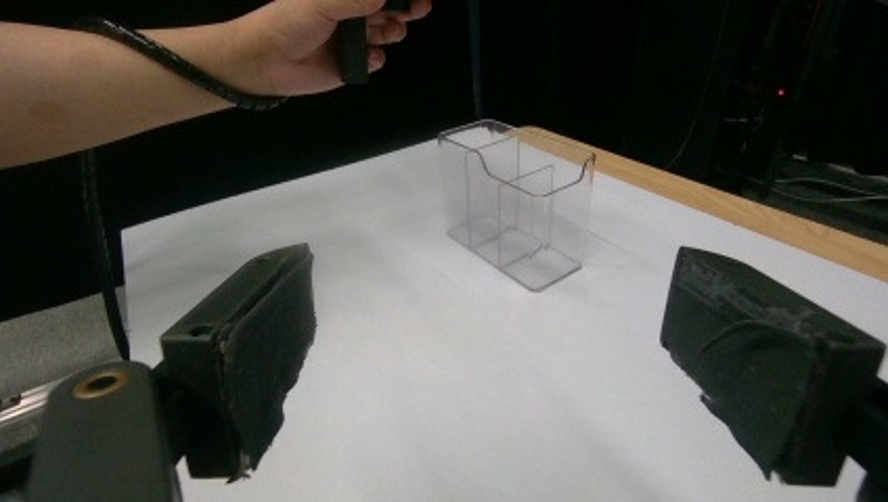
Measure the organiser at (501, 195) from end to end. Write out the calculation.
True span ≈ 12.7 cm
Edges: (504, 272), (518, 128)
Span in pixels = sqrt((518 - 504)^2 + (272 - 128)^2) = 145 px
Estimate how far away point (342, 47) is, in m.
0.364
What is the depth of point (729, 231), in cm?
41.7
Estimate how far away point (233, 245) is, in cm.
46.3
